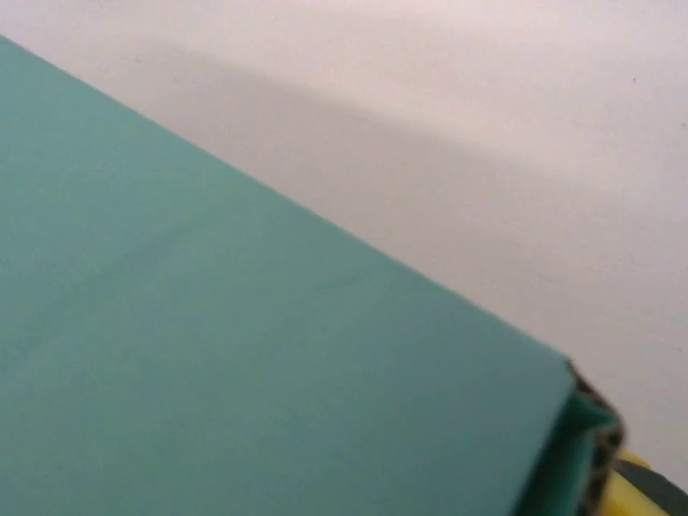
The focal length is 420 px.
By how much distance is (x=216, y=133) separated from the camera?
6.81 inches

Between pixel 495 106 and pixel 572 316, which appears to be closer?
pixel 572 316

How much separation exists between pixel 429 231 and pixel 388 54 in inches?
3.15

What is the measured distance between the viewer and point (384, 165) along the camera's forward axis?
156 millimetres

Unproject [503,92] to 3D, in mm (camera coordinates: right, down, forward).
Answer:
(59, -62, 158)

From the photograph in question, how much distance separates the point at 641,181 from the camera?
13.9 cm

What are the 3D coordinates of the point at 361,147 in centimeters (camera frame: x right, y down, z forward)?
(0.6, -4.2, 16.0)

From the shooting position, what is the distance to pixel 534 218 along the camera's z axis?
141mm

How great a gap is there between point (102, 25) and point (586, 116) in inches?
8.83

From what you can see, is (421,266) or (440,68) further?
(440,68)

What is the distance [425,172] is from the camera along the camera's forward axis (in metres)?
0.152

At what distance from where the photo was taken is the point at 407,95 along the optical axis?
0.164 m

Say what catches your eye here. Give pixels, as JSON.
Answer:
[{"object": "teal panel", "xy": [235, 345]}]

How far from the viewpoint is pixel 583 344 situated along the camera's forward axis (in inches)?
4.97

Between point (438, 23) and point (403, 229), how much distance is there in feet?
0.306

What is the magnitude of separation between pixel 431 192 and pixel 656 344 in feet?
0.272

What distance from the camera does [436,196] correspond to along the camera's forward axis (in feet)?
0.488
